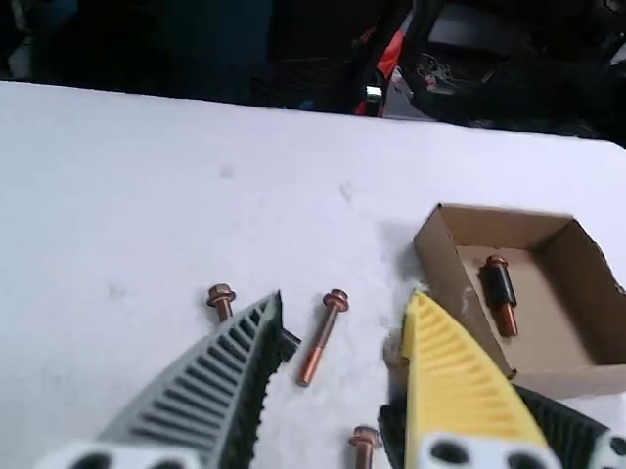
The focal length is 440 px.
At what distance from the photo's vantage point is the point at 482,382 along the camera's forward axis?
0.098 meters

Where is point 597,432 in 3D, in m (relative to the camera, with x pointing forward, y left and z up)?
(0.135, -0.087, -0.061)

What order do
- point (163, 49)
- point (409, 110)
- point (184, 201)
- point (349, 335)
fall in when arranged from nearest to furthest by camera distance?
point (349, 335) → point (184, 201) → point (163, 49) → point (409, 110)

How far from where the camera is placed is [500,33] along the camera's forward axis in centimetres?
205.7

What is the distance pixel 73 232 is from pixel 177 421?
27.5 cm

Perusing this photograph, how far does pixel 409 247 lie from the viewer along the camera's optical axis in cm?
39.5

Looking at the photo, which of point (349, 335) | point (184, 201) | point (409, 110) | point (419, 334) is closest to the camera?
point (419, 334)

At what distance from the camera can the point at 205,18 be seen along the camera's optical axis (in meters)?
0.420

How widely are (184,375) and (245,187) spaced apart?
0.303 meters

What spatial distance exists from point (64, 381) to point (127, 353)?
3.6 cm

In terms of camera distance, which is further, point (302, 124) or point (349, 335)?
point (302, 124)

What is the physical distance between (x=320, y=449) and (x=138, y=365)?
0.121m

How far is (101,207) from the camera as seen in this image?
334 millimetres

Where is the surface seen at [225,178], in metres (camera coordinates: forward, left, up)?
(0.387, 0.078, 0.050)

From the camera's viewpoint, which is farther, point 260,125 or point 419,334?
point 260,125

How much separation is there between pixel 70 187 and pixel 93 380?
6.16 inches

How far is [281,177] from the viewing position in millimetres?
407

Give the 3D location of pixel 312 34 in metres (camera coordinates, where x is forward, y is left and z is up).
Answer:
(0.618, 0.003, 0.279)

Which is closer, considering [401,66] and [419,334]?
[419,334]

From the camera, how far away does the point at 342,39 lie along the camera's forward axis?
0.650 meters

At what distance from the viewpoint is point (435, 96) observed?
1796mm

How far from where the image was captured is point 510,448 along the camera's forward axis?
0.079 m

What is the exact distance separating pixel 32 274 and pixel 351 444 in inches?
9.06
